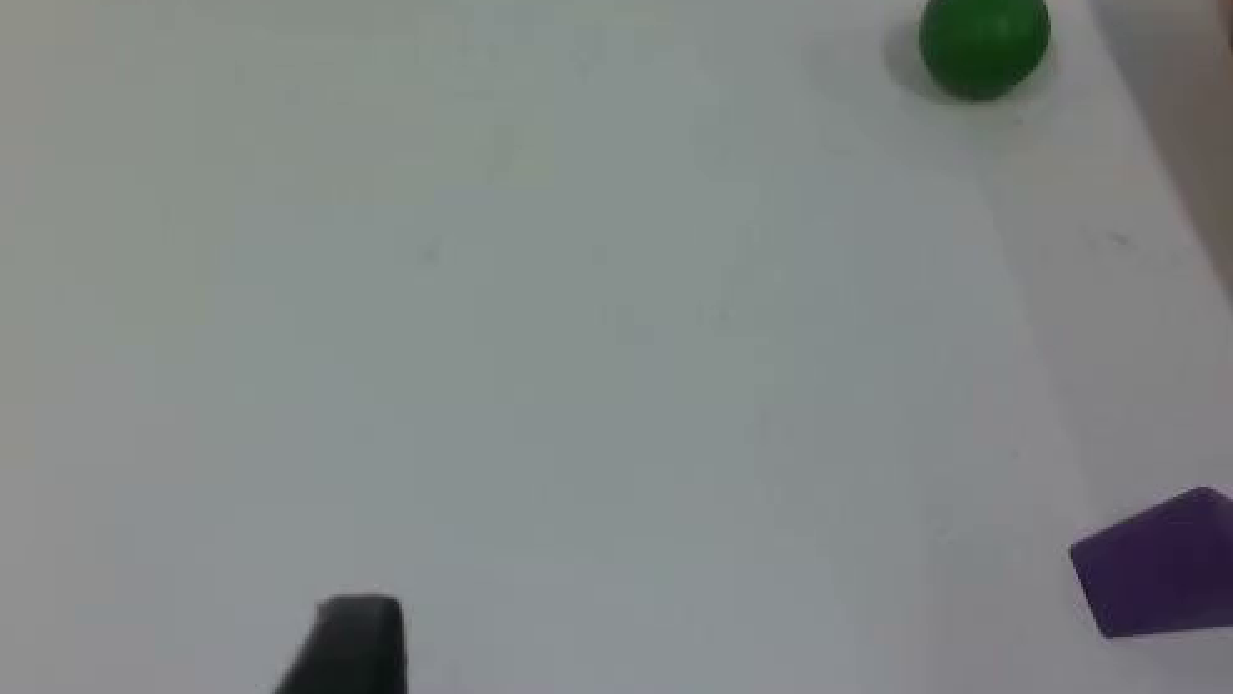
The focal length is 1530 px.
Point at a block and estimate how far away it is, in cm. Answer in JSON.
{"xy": [1159, 562], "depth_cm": 41.1}
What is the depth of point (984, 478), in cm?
45.1
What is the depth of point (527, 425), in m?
0.468
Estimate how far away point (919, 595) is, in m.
0.427
